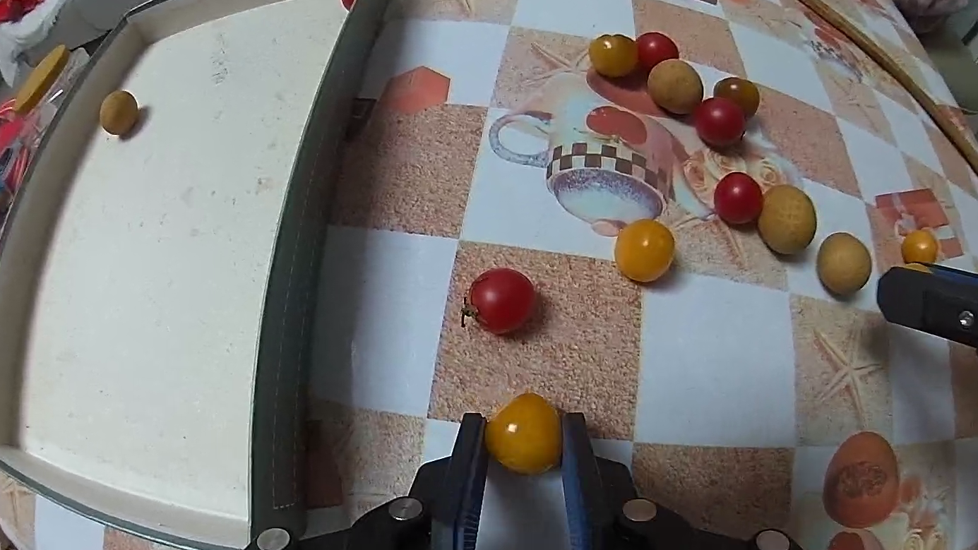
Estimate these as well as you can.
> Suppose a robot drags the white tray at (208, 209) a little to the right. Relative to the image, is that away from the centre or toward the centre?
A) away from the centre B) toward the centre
B
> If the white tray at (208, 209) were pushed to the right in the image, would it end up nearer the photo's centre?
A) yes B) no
A
